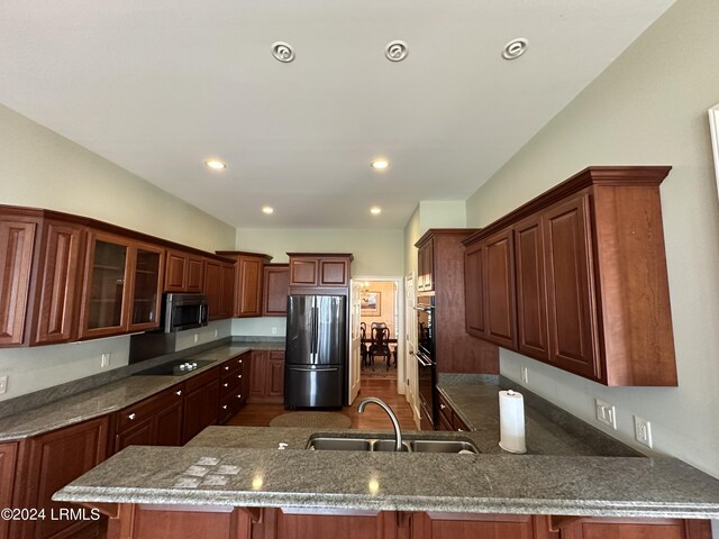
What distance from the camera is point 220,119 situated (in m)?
2.12

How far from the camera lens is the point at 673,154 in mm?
1234

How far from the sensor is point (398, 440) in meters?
1.56

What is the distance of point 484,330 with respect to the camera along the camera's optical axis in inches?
93.7

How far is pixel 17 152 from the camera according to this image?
2062 mm

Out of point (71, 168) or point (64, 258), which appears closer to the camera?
point (64, 258)

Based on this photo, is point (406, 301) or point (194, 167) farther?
point (406, 301)

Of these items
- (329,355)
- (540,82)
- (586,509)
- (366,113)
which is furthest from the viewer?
(329,355)

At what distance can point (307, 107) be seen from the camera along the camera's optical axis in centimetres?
196

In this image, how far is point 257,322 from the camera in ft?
18.0

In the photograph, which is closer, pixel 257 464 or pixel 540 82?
pixel 257 464

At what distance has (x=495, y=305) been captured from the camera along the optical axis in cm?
219

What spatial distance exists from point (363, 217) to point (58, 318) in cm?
367

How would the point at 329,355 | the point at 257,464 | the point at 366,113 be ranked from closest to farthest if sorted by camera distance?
the point at 257,464
the point at 366,113
the point at 329,355

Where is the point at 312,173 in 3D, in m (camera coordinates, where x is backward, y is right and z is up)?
(-3.04, -0.49, 1.00)

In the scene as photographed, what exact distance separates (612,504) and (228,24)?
2.45 meters

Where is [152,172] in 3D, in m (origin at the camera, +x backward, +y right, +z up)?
(-3.07, -2.19, 1.03)

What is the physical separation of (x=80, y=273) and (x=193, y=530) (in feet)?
6.63

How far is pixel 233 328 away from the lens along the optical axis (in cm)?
545

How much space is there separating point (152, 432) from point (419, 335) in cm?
289

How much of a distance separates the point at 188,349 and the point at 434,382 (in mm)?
3369

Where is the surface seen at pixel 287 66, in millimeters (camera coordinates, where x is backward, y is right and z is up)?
(-1620, -404, 1130)

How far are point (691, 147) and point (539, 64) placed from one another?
830 millimetres
